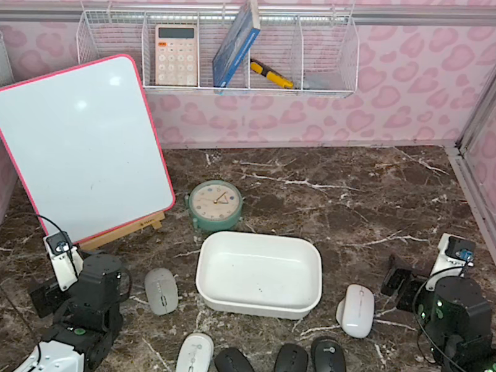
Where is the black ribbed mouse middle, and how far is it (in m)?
(329, 356), 0.855 m
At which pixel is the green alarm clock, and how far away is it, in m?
(214, 205), 1.074 m
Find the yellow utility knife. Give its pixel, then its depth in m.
(260, 68), 0.999 m
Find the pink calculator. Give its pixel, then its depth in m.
(176, 47), 0.965 m
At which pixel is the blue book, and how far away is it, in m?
(240, 41), 0.892 m
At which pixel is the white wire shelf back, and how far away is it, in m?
(206, 41), 1.010 m
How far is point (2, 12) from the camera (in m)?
0.965
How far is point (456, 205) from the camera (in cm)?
110.2
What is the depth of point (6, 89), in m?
0.834
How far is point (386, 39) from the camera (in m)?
1.038
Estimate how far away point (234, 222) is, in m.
1.065
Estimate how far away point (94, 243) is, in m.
0.984
